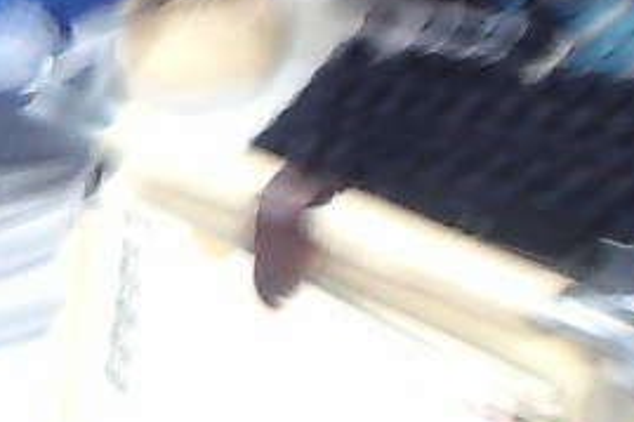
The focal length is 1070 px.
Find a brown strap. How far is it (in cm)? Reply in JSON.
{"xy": [281, 244], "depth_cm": 29.3}
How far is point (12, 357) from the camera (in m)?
0.46
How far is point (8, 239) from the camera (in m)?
0.53
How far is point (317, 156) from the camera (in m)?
0.50
